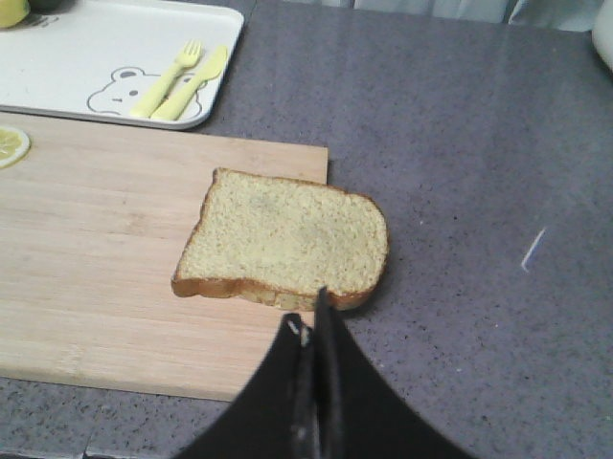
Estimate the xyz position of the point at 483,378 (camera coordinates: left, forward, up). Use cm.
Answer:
(-11.8, 31.3, -10.5)

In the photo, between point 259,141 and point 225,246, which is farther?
point 259,141

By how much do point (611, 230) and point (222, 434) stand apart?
44.7cm

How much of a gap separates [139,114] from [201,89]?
0.08 m

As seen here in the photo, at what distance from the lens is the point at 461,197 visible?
43.1cm

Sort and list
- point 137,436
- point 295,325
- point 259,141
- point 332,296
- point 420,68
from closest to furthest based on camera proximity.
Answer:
1. point 295,325
2. point 137,436
3. point 332,296
4. point 259,141
5. point 420,68

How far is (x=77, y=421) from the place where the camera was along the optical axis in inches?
10.90

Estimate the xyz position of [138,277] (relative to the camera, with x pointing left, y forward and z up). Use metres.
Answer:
(0.114, 0.328, -0.041)

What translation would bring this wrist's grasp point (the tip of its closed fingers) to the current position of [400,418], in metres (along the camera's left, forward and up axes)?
(-0.011, -0.047, 0.003)

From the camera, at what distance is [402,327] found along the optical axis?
0.34 m

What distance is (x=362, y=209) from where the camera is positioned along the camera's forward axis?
1.195 feet

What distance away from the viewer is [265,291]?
311 millimetres

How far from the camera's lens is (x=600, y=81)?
23.52 inches

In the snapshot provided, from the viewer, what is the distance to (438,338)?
13.01 inches

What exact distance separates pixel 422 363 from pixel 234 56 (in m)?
0.42

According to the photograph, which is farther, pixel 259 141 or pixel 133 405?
pixel 259 141

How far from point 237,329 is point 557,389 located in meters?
0.21

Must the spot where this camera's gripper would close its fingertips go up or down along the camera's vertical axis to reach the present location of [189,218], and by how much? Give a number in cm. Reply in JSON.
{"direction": "up", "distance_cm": 3.2}

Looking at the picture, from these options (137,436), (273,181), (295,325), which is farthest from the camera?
(273,181)

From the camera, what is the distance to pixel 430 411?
0.29 metres

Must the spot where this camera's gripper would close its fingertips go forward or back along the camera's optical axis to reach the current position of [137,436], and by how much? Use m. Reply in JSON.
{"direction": "forward", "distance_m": 0.157}

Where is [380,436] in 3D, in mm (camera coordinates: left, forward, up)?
(-10, 65, -30)

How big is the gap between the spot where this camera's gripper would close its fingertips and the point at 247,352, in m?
0.19

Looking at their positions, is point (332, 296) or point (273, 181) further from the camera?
point (273, 181)

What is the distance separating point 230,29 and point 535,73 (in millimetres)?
391

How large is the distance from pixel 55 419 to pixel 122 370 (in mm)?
45

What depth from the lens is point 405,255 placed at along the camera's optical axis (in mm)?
380
